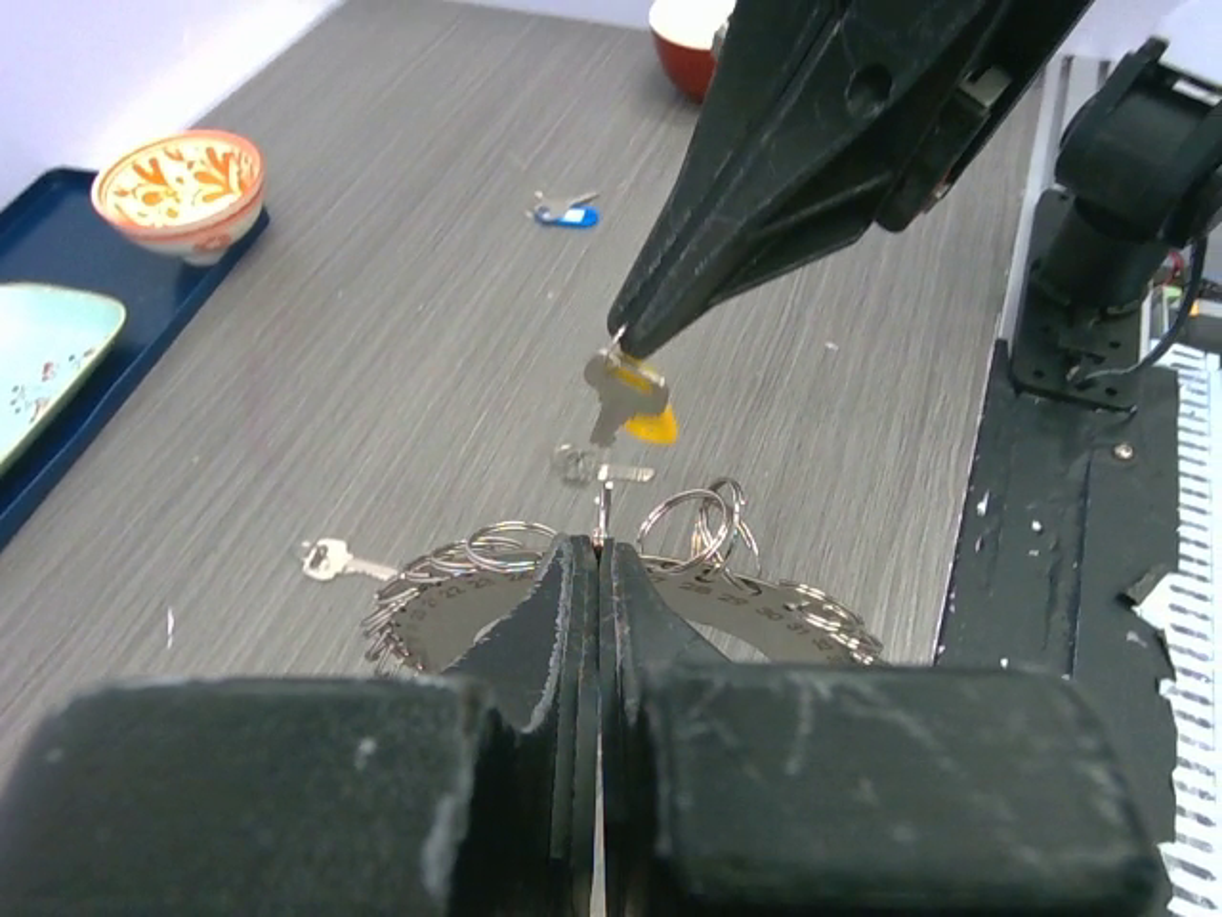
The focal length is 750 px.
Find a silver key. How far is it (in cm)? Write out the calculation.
Location: (621, 400)
Edge pixels: (600, 400), (667, 394)
Size in the image = sqrt((667 - 600)^2 + (400 - 394)^2) = 67 px
Actual size ≈ 1.9 cm
Depth = focal length * actual size / size in the image = 750 * 1.9 / 67 = 21.3 cm
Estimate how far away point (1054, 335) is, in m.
0.465
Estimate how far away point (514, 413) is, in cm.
46.4
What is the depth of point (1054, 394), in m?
0.443
